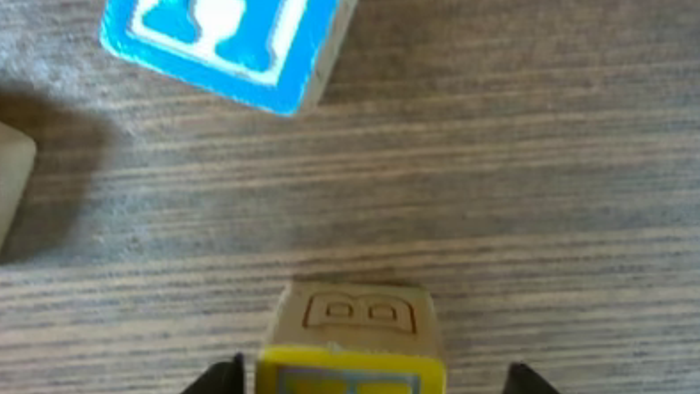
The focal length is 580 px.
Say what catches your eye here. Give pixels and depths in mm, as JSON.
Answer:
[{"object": "yellow-faced cube", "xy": [342, 393], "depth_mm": 89}]

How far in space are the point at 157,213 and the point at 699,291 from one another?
0.114 meters

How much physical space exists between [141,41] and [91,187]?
0.152ft

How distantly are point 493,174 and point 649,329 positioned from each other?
0.157 feet

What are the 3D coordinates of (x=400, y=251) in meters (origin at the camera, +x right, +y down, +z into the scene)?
(0.011, 0.011, 0.120)

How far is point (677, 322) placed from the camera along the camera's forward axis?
120 mm

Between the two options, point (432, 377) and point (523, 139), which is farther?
point (523, 139)

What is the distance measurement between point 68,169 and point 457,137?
0.262 feet

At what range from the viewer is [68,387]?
0.129 metres

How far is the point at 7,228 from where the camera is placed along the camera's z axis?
0.398 feet

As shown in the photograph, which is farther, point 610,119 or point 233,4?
point 610,119

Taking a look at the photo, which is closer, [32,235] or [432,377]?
[432,377]

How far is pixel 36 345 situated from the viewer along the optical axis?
0.127 metres

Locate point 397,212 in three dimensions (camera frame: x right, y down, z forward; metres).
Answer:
(0.010, 0.003, 0.118)

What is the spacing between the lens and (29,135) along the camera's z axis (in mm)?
119

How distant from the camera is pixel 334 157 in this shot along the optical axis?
0.117m

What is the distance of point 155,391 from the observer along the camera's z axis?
0.420ft

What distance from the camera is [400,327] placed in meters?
0.099
